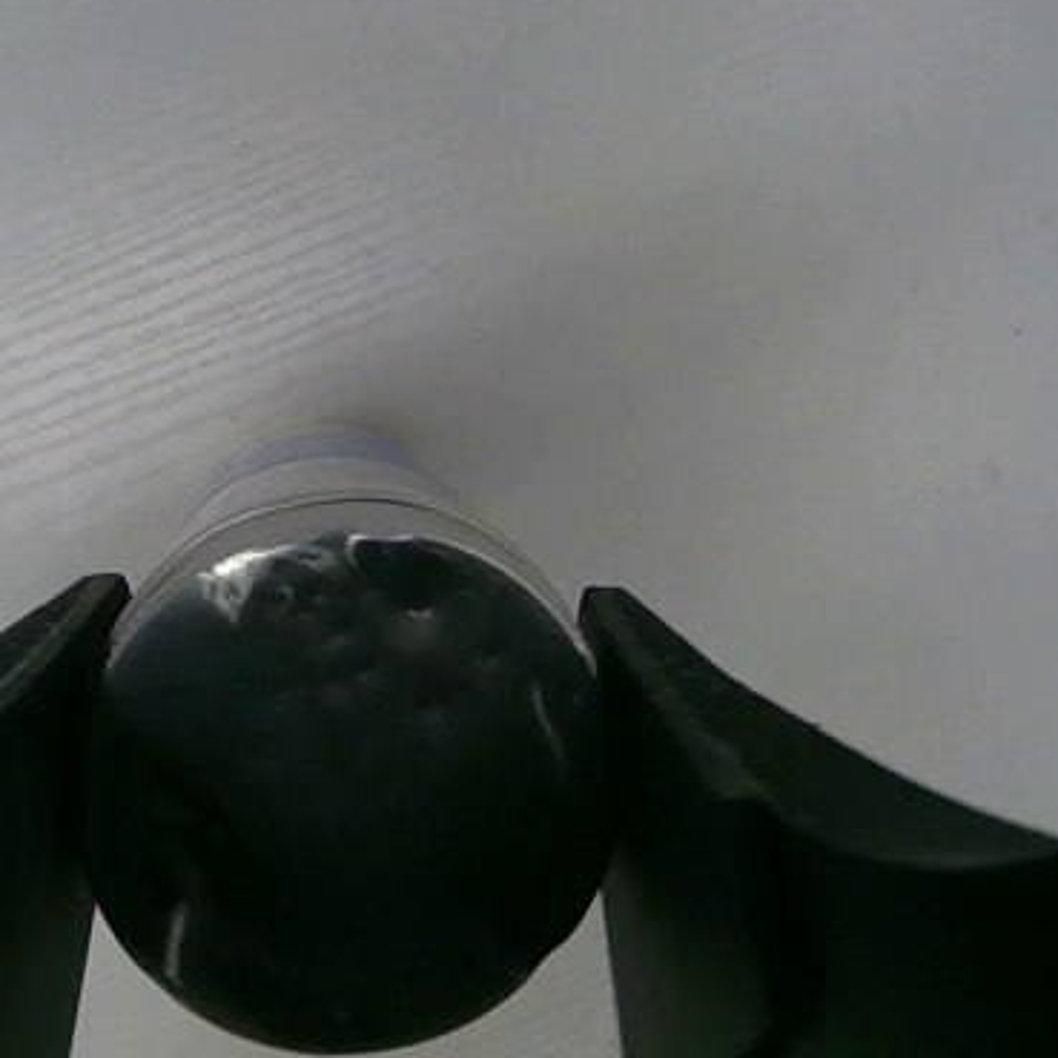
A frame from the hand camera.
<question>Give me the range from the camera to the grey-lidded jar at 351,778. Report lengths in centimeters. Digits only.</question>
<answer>10.8</answer>
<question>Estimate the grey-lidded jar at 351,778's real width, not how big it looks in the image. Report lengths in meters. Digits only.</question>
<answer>0.055</answer>
